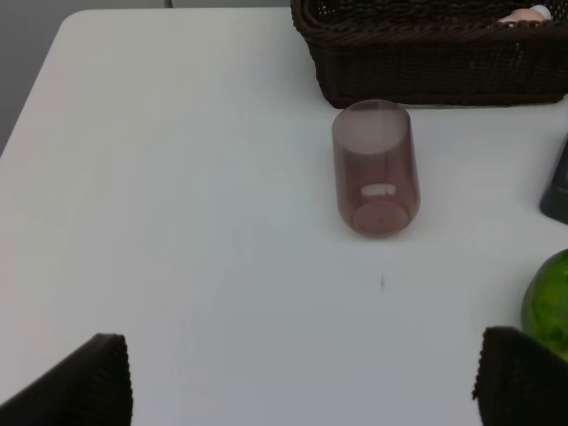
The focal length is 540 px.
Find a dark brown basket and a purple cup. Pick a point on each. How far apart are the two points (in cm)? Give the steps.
Dark brown basket: pixel (427, 66), depth ≈ 45.7 cm
Purple cup: pixel (374, 168), depth ≈ 39.7 cm
Gap in the image plane ≈ 10.6 cm
Depth gap = 45.7 − 39.7 = 6.0 cm
Distance = √(gap in the image plane² + depth gap²) = √(10.6² + 6.0²) = 12.2 cm
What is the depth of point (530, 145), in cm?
48.3
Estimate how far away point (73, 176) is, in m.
0.47
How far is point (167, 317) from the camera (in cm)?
38.6
